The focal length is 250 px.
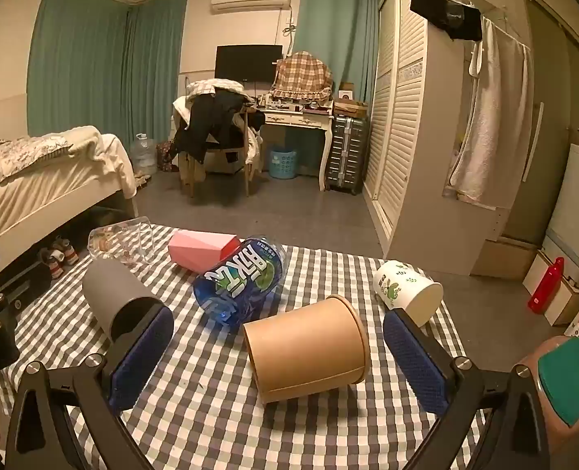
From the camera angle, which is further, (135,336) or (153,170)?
(153,170)

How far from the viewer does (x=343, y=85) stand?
2220mm

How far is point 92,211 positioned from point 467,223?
2468mm

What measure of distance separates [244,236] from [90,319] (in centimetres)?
127.0

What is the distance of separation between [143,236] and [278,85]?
7.637 feet

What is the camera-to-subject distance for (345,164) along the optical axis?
2217 mm

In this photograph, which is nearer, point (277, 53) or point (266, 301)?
point (266, 301)

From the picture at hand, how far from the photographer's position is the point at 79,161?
0.940 meters

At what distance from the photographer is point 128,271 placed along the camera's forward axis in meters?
0.239

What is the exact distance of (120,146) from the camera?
125.3 centimetres

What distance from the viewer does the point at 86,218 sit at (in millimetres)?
1403

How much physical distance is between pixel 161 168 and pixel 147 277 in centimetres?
267.4

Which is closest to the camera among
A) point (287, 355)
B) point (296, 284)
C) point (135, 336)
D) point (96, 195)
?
point (135, 336)

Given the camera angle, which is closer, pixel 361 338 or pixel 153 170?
pixel 361 338

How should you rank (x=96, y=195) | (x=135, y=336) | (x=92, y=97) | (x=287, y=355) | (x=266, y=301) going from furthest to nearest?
(x=92, y=97)
(x=96, y=195)
(x=266, y=301)
(x=287, y=355)
(x=135, y=336)

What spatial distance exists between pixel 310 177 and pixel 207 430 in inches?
104.05

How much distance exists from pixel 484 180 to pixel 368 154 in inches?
58.80

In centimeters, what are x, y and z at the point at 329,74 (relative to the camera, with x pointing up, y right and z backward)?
(161.2, 41.4, -214.9)

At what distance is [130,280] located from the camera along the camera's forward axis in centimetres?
21.7

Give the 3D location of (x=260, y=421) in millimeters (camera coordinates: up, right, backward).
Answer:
(-160, -24, -172)

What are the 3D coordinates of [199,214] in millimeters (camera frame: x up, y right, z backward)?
(142, -628, -1686)

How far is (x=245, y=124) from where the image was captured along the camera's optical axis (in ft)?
5.665

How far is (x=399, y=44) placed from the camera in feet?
4.401
